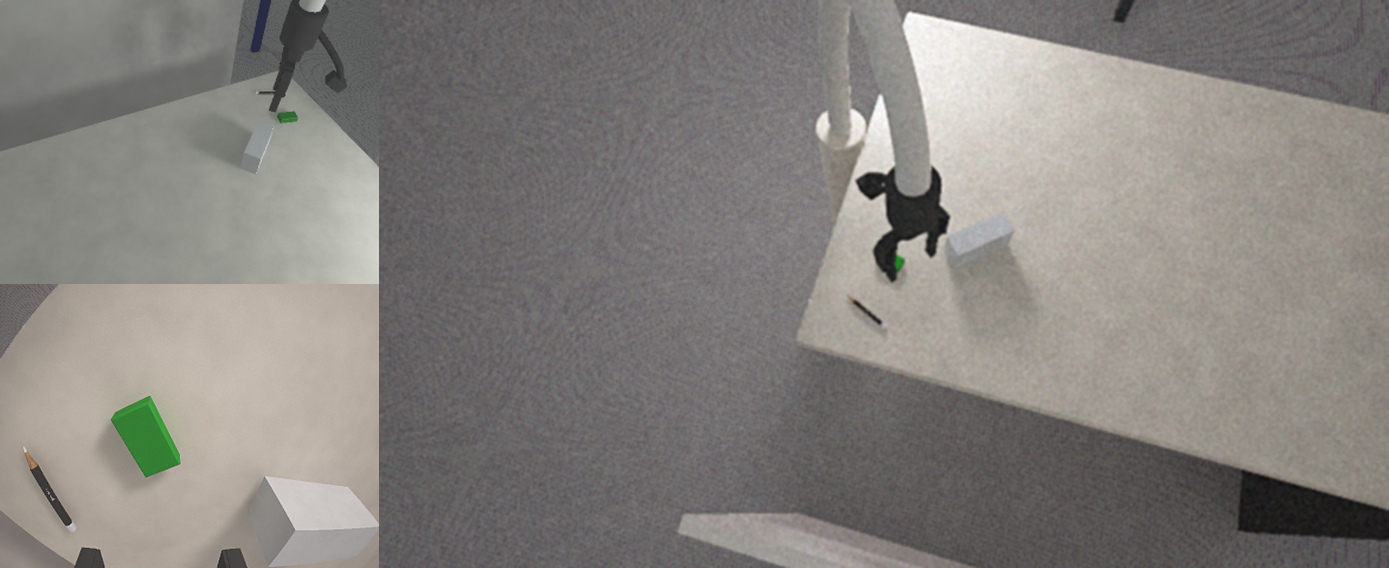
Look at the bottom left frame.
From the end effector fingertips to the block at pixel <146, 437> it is 2.7 inches.
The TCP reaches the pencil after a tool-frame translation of 3.5 inches to the left, 0.0 inches up and 2.3 inches forward.
